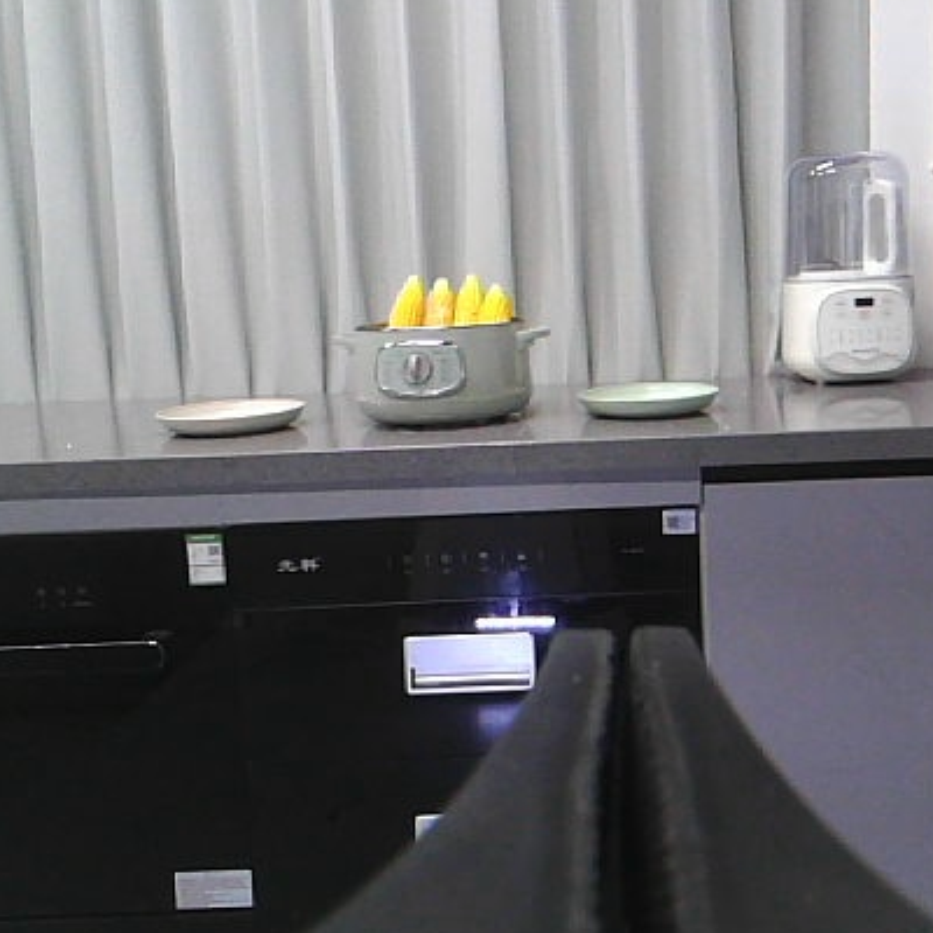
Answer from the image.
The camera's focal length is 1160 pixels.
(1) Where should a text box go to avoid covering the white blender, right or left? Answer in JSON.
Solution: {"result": "left"}
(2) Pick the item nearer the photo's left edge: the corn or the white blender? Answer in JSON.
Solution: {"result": "the corn"}
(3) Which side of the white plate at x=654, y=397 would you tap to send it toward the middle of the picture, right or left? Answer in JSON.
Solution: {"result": "right"}
